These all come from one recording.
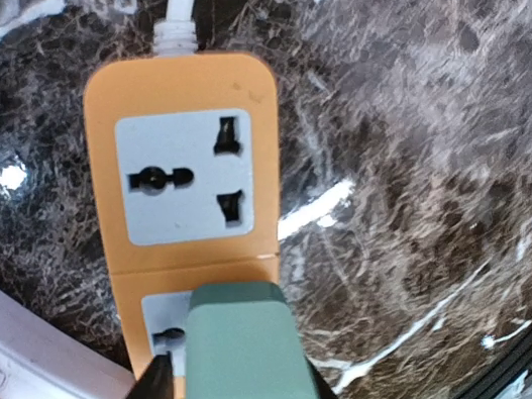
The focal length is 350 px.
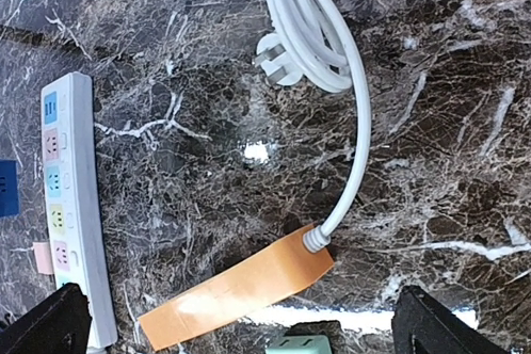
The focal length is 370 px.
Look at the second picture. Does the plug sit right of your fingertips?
yes
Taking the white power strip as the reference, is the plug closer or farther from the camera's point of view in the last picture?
closer
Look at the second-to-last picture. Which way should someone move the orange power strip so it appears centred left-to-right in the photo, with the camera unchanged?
right
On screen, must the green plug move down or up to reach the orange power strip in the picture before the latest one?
up
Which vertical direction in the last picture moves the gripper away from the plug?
down
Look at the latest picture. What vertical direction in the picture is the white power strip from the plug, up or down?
down
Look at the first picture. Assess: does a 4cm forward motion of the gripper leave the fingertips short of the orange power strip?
no
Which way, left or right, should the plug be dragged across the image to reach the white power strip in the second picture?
left
